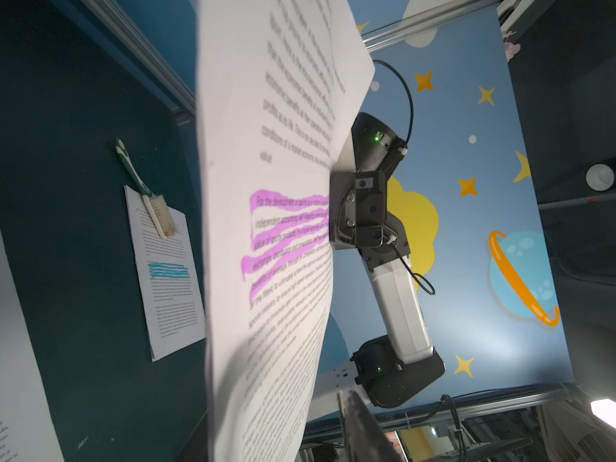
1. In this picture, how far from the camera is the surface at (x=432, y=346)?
approximately 40.2 cm
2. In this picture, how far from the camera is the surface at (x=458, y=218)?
approximately 77.7 cm
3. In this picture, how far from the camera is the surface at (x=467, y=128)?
approximately 77.5 cm
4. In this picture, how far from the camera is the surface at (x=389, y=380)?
approximately 40.5 cm
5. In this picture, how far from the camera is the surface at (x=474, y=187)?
approximately 77.6 cm
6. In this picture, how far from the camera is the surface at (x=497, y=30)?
approximately 77.3 cm
